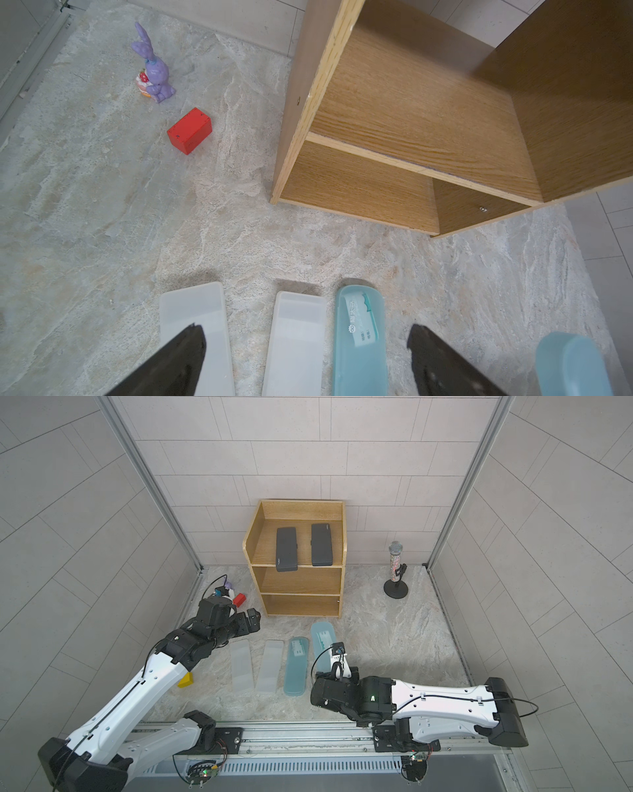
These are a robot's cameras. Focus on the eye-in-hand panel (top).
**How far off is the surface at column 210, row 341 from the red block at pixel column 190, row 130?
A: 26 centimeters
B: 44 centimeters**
A

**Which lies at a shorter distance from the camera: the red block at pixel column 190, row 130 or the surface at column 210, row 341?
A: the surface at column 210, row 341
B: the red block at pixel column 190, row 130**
A

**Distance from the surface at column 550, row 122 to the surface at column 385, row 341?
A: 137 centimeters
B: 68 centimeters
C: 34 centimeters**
C

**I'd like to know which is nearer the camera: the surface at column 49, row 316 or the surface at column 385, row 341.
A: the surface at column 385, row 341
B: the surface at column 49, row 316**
B

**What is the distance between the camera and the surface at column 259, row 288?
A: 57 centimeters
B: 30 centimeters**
B

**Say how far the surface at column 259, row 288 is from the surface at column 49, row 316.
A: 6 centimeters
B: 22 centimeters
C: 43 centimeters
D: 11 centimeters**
B

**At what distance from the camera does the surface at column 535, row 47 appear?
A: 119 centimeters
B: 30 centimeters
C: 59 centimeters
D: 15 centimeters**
B

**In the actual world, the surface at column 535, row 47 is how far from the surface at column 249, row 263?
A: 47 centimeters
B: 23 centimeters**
A

